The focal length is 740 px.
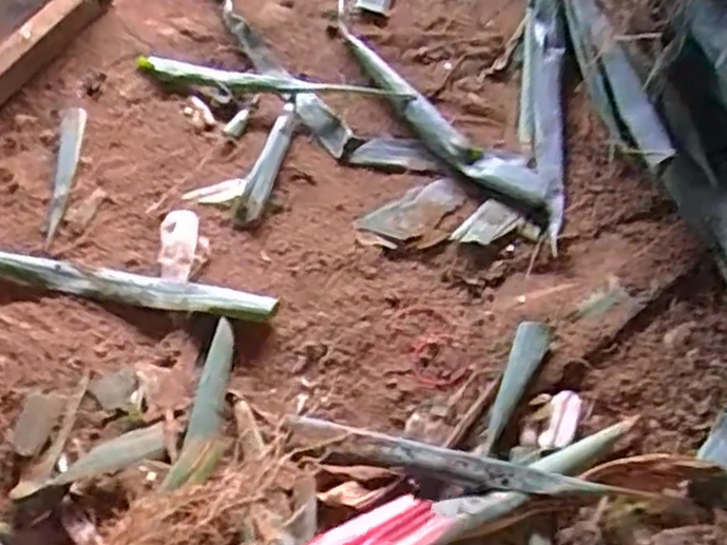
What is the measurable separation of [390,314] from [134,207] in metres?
0.220

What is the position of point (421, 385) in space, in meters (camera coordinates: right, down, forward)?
(0.037, 0.074, 0.486)

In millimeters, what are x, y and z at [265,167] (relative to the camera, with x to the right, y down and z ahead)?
(-77, -82, 573)

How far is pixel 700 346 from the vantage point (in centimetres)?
49.1

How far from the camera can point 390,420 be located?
472 mm

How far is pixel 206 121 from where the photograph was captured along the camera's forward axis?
61.3 centimetres

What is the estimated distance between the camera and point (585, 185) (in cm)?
58.0

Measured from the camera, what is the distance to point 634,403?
47.1 centimetres

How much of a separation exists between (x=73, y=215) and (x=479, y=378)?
1.077 ft

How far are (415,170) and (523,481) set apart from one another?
26.2 cm

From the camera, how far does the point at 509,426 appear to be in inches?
18.21

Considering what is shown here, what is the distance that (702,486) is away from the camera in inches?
16.98

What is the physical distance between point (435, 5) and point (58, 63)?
13.53 inches

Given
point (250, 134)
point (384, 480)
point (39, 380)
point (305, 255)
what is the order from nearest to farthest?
point (384, 480) < point (39, 380) < point (305, 255) < point (250, 134)

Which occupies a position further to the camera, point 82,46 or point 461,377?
point 82,46

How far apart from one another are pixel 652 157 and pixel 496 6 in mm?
238

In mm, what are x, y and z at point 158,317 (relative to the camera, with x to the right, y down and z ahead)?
(-143, 32, 507)

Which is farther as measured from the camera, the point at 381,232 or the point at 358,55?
the point at 358,55

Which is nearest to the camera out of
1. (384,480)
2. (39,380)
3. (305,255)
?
(384,480)

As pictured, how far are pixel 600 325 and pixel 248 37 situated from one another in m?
0.396

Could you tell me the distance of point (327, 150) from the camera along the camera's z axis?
0.603 metres

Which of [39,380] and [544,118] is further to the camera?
[544,118]

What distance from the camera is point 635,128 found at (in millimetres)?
534
